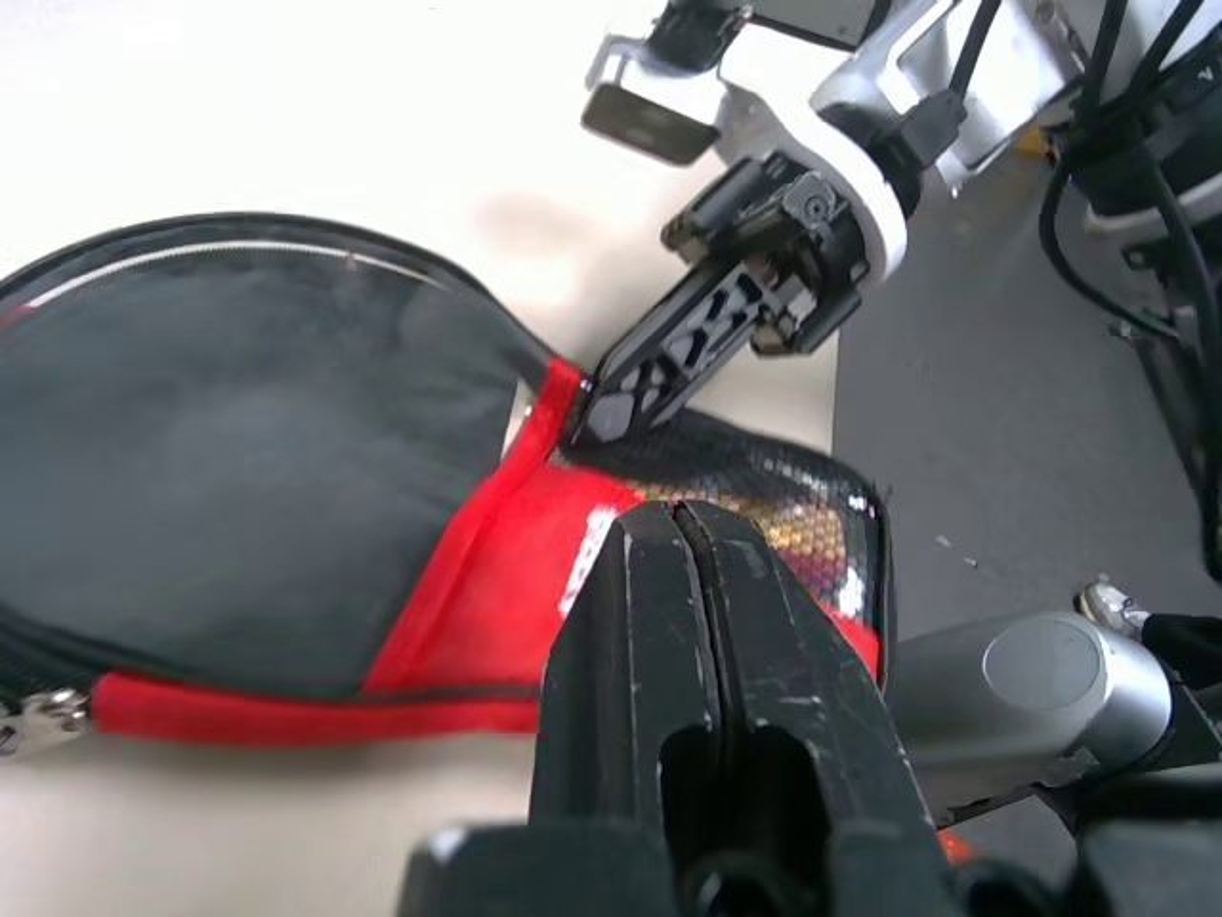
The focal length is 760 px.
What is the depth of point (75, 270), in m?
0.220
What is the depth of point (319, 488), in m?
0.208
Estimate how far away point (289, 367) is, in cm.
22.1
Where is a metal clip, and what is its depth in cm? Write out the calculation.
Location: (52, 717)
Edge pixels: (33, 697), (49, 745)
Size in pixels = √((49 − 33)² + (745 − 697)²) = 51 px
Actual size ≈ 1.2 cm
Depth = focal length × actual size / size in pixels = 760 × 1.2 / 51 = 17.9 cm
